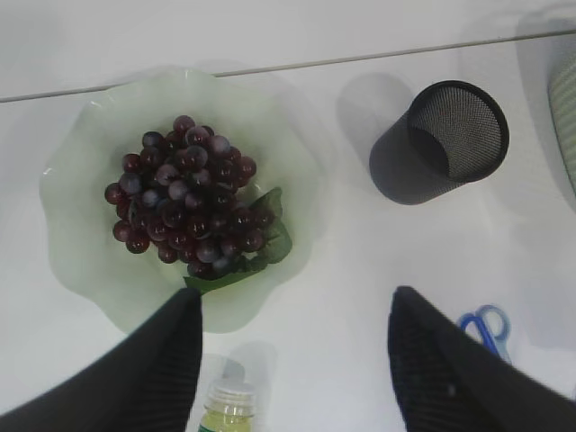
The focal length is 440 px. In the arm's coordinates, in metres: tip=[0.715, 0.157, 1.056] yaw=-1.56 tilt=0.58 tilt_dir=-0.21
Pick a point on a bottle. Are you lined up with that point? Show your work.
Bottle: at (229, 405)
Going straight down, the gripper lands at: (250, 299)
Gap right in the image ≈ -0.015 m
Gap up in the image ≈ -0.078 m
Image right, in the arm's axes = (cos(yaw), sin(yaw)) = (cos(-1.56), sin(-1.56)) = (0.011, -1.000)
Image up, in the arm's axes = (-sin(yaw), cos(yaw)) = (1.000, 0.011)
Move = gap right × image right + gap up × image up = -0.015 × (0.011, -1.000) + (-0.078) × (1.000, 0.011) = (-0.078, 0.014) m
Goal = tip + move = (0.715, 0.157) + (-0.078, 0.014) = (0.637, 0.171) m
Distance to move = √((-0.078)² + 0.014²) = 0.079 m
Lined up (within 0.02 m)? 0.079 ≥ 0.02, so no
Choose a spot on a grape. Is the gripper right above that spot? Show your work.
Grape: at (114, 195)
Going straight down, the gripper lands at: (250, 299)
Gap right in the image ≈ -0.112 m
Gap up in the image ≈ 0.083 m
Image right, in the arm's axes = (cos(yaw), sin(yaw)) = (cos(-1.56), sin(-1.56)) = (0.011, -1.000)
Image up, in the arm's axes = (-sin(yaw), cos(yaw)) = (1.000, 0.011)
Move = gap right × image right + gap up × image up = -0.112 × (0.011, -1.000) + 0.083 × (1.000, 0.011) = (0.082, 0.113) m
Goal = tip + move = (0.715, 0.157) + (0.082, 0.113) = (0.797, 0.270) m
Distance to move = √(0.082² + 0.113²) = 0.140 m
Lined up (within 0.02 m)? 0.140 ≥ 0.02, so no
